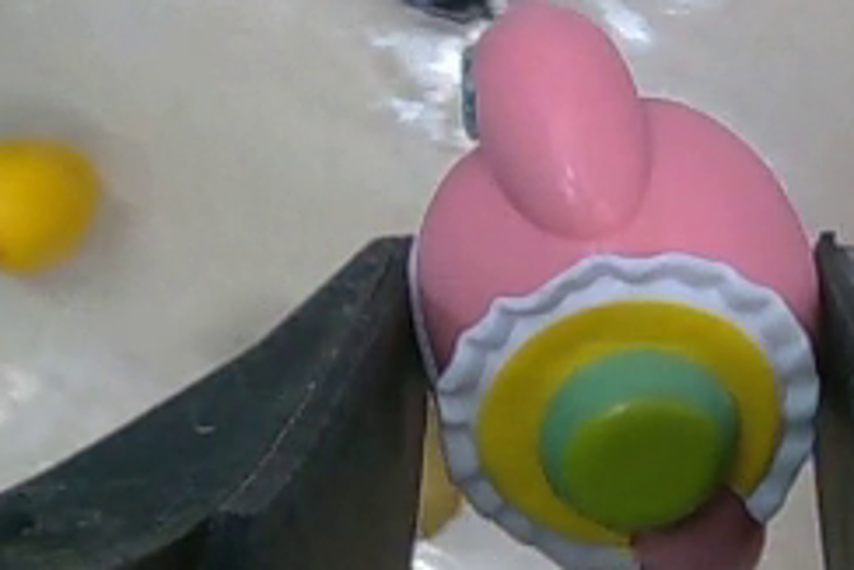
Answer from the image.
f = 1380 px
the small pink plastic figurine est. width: 3.8 cm.
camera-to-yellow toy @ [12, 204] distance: 37.6 cm.
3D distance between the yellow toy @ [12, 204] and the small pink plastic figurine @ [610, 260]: 31.0 cm.
